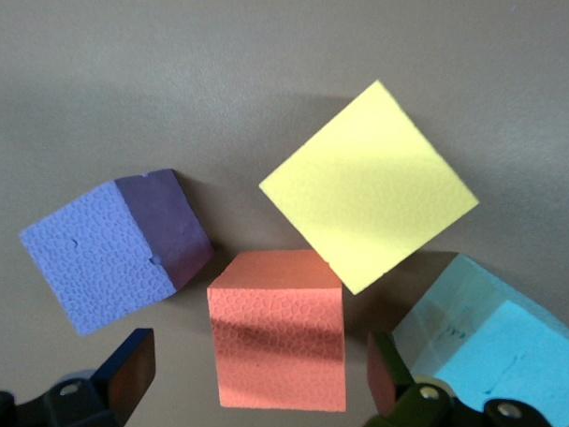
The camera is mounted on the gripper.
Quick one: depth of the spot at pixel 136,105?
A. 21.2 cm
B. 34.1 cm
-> A. 21.2 cm
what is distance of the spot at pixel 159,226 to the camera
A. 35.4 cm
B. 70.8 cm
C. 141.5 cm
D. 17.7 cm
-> D. 17.7 cm
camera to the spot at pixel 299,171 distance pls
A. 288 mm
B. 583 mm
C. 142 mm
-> C. 142 mm
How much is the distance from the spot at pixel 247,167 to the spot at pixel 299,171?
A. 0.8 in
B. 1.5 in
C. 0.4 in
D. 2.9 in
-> D. 2.9 in
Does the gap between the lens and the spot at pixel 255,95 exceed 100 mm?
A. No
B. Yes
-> B. Yes
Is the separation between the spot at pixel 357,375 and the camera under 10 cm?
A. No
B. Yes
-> A. No
